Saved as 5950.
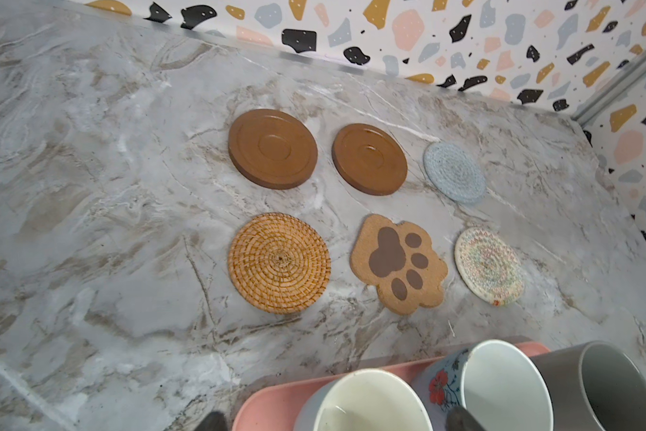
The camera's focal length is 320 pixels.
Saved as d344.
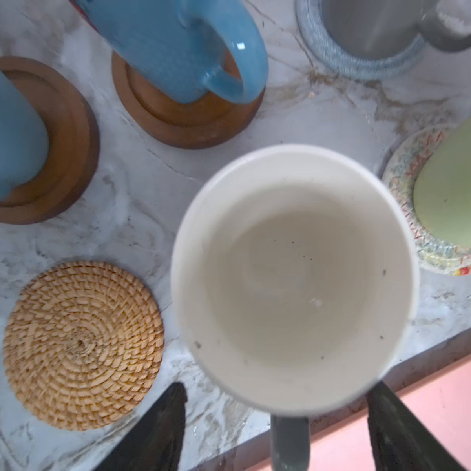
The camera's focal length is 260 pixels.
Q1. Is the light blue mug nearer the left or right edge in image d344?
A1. Left.

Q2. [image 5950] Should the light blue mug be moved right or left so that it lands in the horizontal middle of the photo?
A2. Left.

